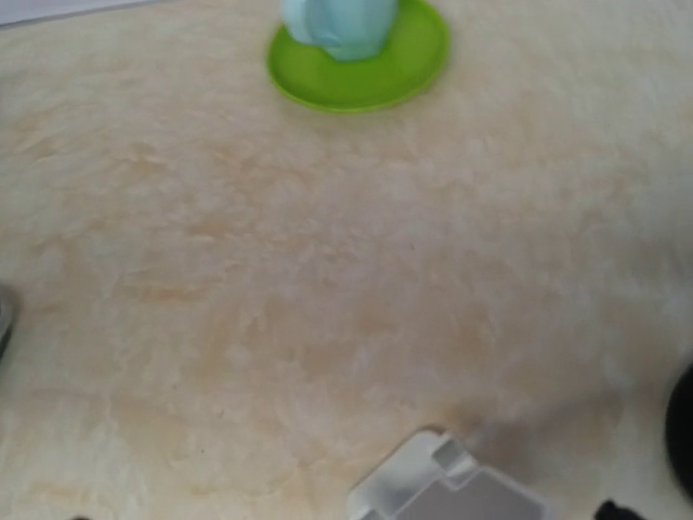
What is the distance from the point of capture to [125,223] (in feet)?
1.326

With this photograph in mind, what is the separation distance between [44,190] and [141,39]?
185mm

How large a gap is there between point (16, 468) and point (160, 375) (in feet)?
0.400

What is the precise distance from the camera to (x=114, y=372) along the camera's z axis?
34.8cm

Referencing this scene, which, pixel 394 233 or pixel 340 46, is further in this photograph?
pixel 340 46

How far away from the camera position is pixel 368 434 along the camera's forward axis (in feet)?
1.006

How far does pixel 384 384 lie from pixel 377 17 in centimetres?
26.8

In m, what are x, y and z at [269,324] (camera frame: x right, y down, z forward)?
(-0.046, 0.041, 0.348)

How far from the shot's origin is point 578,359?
12.10 inches

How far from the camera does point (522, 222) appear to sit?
0.354 metres

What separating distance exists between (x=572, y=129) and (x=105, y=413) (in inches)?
15.00

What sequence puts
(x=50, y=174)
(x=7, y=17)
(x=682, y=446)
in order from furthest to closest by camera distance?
(x=7, y=17)
(x=50, y=174)
(x=682, y=446)

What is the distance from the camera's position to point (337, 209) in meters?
0.380

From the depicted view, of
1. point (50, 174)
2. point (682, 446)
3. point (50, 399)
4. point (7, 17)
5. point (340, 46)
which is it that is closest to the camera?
point (682, 446)

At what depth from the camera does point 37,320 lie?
376mm

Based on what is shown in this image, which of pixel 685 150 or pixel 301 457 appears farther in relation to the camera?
pixel 685 150

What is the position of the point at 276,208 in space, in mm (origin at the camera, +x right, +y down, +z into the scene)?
(-46, -37, 389)

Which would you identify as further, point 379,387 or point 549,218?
point 549,218

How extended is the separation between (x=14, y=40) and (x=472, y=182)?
0.542 m

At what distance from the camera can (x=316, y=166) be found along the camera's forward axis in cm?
40.0

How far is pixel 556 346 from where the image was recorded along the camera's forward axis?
313 mm

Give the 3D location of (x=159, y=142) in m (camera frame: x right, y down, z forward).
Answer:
(-0.149, -0.097, 0.438)

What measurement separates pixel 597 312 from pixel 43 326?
1.239ft
